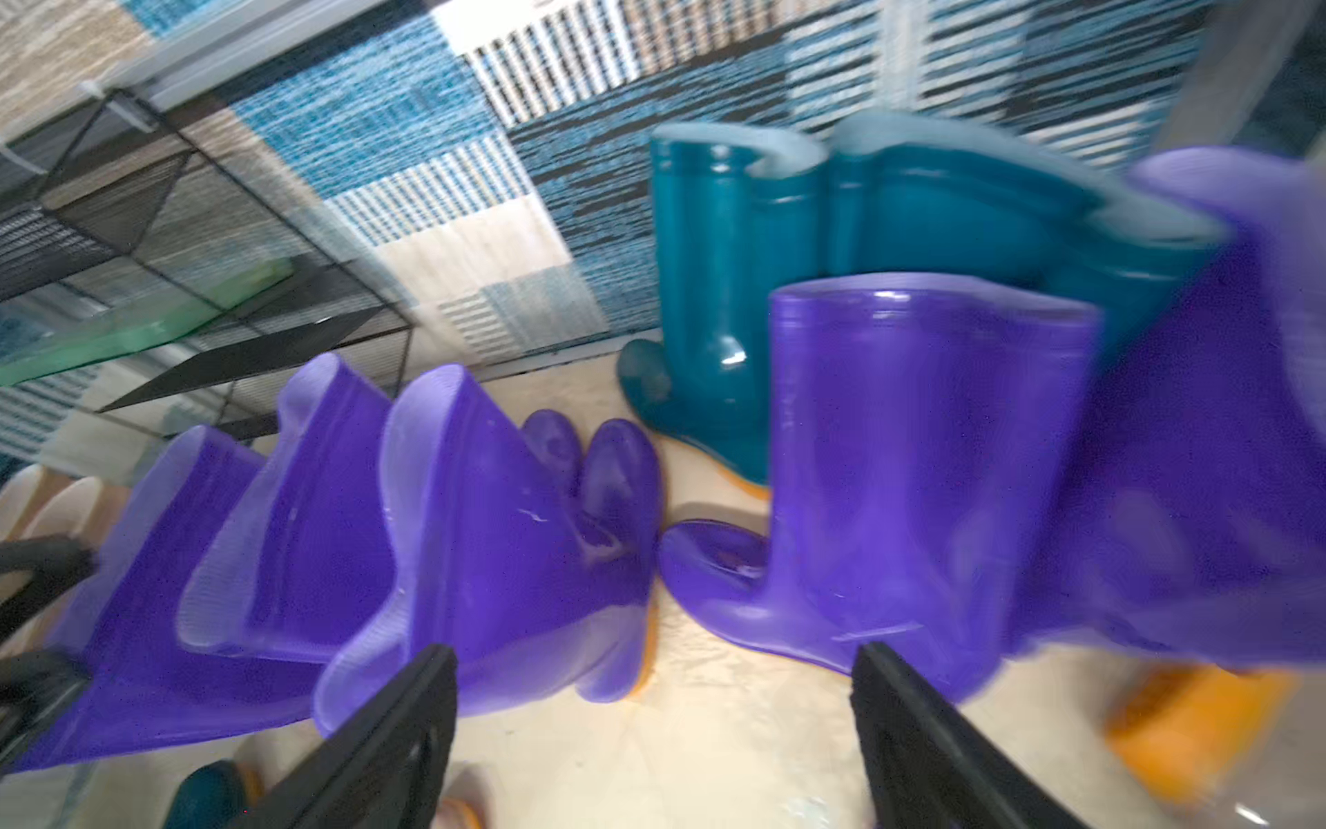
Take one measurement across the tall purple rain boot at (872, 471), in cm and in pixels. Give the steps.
Actual span ≈ 25.2 cm
Endpoints: (810, 661), (938, 274)
Apparent span = √((938 − 810)² + (661 − 274)²) = 408 px
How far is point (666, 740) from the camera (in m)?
0.372
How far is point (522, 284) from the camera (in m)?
0.568
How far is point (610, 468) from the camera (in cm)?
44.9
